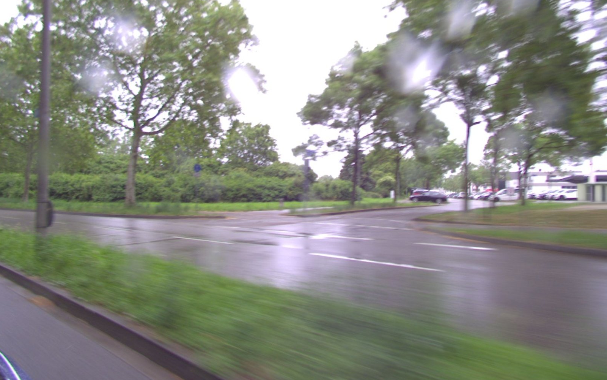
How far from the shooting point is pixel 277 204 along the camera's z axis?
3601 cm

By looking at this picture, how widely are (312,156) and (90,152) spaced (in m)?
20.3

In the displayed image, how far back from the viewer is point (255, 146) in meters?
54.9

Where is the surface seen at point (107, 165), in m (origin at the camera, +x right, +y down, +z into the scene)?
(-28.93, -3.58, 56.86)

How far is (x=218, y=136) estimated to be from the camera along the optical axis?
27315mm

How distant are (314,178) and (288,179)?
30.0 ft

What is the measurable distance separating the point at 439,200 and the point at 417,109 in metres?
28.6

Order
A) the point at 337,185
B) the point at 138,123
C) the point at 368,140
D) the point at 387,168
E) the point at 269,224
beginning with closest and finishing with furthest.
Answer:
the point at 269,224 < the point at 138,123 < the point at 368,140 < the point at 337,185 < the point at 387,168

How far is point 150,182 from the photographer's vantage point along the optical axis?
43886mm

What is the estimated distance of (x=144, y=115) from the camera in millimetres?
22902

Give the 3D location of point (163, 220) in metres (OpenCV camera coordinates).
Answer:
(-7.05, 1.49, 19.38)

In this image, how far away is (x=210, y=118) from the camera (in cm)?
2128

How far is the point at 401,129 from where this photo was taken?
28.9 m

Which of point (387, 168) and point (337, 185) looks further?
point (387, 168)

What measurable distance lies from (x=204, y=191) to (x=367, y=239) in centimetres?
3128

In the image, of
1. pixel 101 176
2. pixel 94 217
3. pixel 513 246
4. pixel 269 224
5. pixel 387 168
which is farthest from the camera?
pixel 387 168

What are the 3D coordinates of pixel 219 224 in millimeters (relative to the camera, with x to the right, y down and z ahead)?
(-3861, 1508, 17548)

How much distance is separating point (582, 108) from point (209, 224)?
15.7 meters

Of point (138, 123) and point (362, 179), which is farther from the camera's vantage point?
point (362, 179)

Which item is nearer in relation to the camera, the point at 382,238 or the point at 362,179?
the point at 382,238

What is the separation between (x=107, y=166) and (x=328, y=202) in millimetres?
36276

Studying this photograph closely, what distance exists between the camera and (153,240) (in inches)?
465

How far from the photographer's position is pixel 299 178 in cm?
4119
